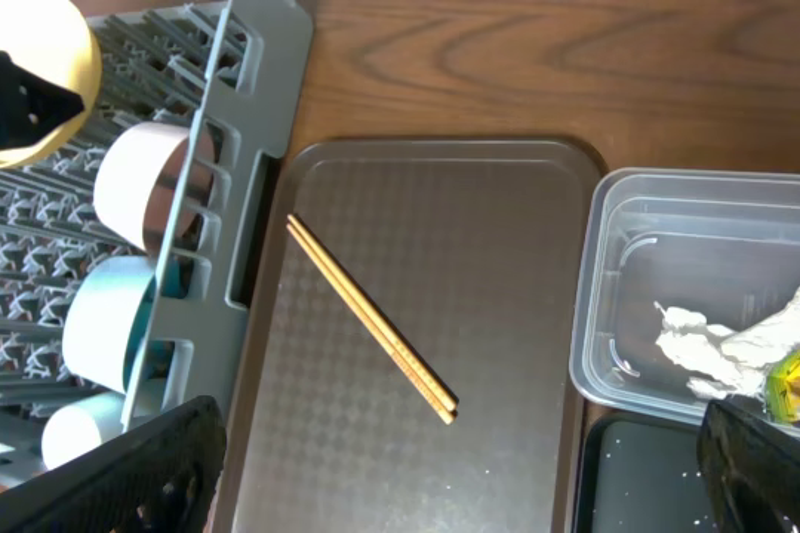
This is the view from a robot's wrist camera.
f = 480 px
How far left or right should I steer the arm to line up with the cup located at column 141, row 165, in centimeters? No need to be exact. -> 24 centimeters left, roughly.
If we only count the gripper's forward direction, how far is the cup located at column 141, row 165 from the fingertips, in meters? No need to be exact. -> Around 0.29 meters forward.
